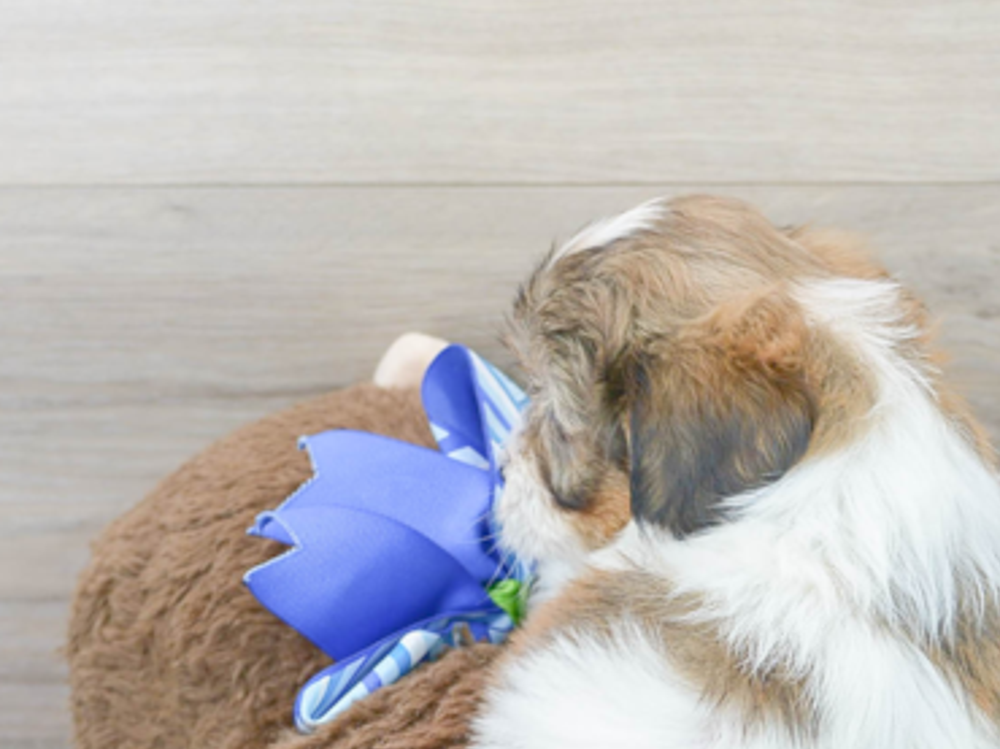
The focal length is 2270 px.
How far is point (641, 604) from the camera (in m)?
0.50
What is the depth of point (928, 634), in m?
0.50
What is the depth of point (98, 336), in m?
0.67
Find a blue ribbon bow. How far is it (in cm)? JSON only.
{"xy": [398, 542], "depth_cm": 55.3}
